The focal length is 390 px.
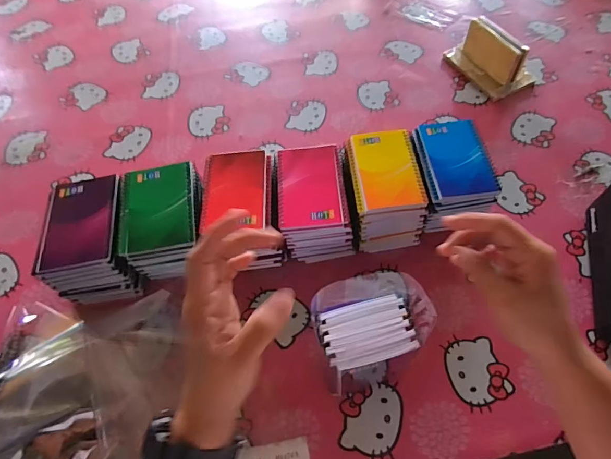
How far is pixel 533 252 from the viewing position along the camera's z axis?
0.268 meters

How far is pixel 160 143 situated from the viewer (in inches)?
28.55

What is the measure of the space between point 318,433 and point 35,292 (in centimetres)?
44.1

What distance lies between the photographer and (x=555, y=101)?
0.689 meters

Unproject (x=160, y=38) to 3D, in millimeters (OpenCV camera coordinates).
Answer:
(-310, -416, 892)

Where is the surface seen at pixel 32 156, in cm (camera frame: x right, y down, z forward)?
(-46.8, -12.6, 72.9)

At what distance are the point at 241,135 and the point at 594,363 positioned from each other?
0.613 meters

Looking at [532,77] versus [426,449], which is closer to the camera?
[426,449]

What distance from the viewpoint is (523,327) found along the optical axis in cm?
26.8

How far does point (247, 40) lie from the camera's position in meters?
0.862

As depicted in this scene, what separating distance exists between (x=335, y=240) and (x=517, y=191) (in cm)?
31.1

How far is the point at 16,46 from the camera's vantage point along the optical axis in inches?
35.84

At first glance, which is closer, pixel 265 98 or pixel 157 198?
pixel 157 198

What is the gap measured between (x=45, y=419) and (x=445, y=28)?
3.151 ft

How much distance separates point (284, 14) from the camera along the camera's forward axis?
0.908 m

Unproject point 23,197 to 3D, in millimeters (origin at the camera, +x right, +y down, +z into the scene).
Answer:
(-450, -50, 678)

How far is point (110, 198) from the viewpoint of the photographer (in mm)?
538

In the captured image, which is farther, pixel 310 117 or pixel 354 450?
pixel 310 117

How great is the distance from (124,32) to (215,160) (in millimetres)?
560

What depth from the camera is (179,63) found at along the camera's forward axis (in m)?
0.840

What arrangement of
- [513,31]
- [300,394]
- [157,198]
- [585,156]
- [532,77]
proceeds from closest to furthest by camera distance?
[300,394], [157,198], [585,156], [532,77], [513,31]

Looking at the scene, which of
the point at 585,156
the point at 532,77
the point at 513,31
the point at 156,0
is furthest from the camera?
the point at 156,0

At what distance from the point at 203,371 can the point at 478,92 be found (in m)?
0.695
